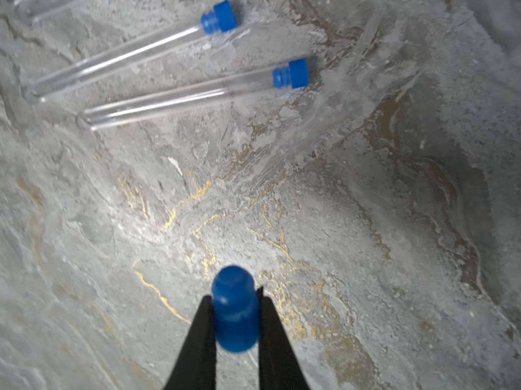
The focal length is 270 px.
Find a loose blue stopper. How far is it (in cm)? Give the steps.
Pixel: (234, 309)
Opposite edges: (214, 311), (258, 307)
Apparent size = sqrt((258 - 214)^2 + (311 - 307)^2) = 44 px
Actual size ≈ 1.4 cm
Distance = focal length * actual size / apparent size = 270 * 1.4 / 44 = 8.6 cm
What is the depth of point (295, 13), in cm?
17.4
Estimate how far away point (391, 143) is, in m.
0.169
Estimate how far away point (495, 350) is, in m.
0.165
